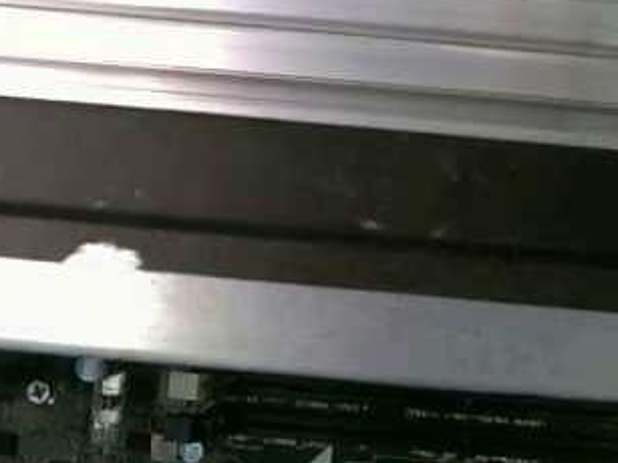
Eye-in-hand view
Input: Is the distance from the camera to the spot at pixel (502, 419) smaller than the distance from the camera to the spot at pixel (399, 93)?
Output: Yes
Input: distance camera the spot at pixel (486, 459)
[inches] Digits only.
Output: 7.9
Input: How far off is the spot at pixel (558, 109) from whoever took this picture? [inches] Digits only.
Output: 9.1
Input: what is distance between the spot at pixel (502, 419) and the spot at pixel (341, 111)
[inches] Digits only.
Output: 4.0
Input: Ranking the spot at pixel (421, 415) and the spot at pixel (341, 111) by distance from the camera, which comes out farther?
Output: spot at pixel (341, 111)
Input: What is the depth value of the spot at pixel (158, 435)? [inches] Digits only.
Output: 8.3
